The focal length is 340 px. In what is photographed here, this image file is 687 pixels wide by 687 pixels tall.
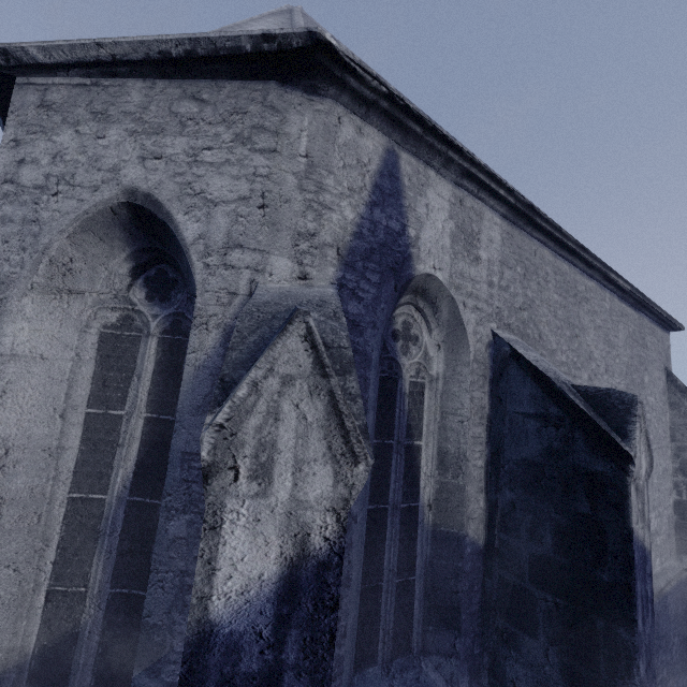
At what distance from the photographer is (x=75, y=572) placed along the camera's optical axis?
2.59 metres

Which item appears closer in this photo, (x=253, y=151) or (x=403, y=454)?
(x=253, y=151)

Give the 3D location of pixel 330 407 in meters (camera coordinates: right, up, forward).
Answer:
(-0.05, -0.24, 1.28)

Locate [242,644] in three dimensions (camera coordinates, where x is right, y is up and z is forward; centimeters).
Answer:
(-34, -100, 114)

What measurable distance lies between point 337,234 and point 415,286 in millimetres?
1049

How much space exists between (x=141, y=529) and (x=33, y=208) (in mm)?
2615

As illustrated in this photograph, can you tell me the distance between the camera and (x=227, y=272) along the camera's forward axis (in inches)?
96.6

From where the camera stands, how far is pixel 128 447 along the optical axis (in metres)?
2.80

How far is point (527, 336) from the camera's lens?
4.36 m

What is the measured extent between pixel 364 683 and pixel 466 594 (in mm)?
1179

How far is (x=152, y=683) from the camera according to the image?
2029 mm

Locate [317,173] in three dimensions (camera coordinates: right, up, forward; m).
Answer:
(-0.21, 1.34, 2.71)

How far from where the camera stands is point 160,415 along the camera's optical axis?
2.82 metres

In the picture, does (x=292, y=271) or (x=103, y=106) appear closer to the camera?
(x=292, y=271)

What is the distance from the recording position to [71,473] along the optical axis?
2.72m

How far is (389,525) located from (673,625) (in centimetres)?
735

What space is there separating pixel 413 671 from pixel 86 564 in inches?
115

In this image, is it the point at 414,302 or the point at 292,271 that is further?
the point at 414,302

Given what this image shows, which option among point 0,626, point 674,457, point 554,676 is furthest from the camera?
point 674,457

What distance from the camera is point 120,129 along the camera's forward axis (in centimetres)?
272

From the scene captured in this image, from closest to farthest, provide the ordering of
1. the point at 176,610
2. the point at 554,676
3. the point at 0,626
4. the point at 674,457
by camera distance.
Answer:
the point at 176,610, the point at 0,626, the point at 554,676, the point at 674,457

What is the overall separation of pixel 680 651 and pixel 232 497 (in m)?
10.2

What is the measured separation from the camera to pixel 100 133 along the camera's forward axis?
107 inches
